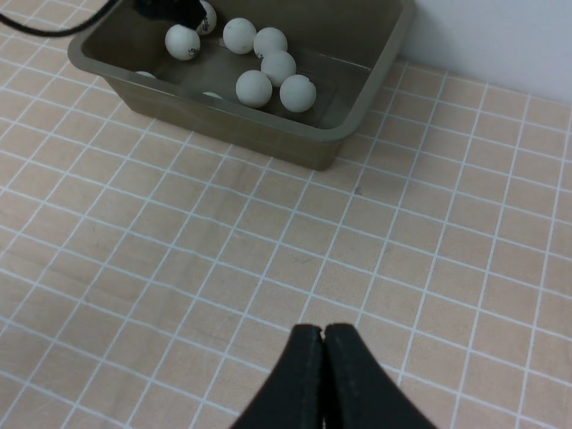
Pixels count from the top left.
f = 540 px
- gripper opening for the table tennis ball @ (297,88): 3.9 cm
- depth to the table tennis ball @ (297,88): 57.6 cm
